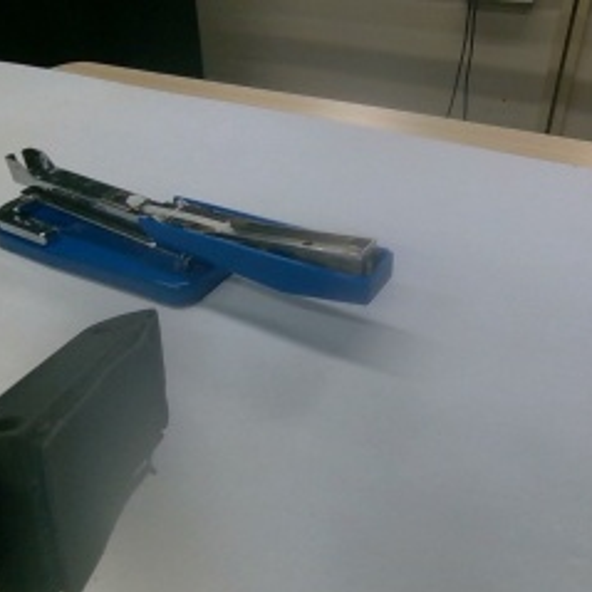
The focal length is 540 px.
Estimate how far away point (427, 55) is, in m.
1.385
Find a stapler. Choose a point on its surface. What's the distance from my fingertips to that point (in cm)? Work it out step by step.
Where the fingertips would meet: at (393, 327), depth ≈ 11.2 cm
Stapler: at (159, 248), depth ≈ 24.1 cm
Forward = object depth − fingertip depth = 24.1 − 11.2 = 12.9 cm
Right of the fingertips ≈ -9.4 cm
Down from the fingertips ≈ -2.8 cm
Straight-line distance = √(forward² + right² + down²) = √(12.9² + (-9.4)² + (-2.8)²) = 16.2 cm
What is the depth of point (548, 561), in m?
0.148
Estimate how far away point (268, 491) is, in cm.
16.6
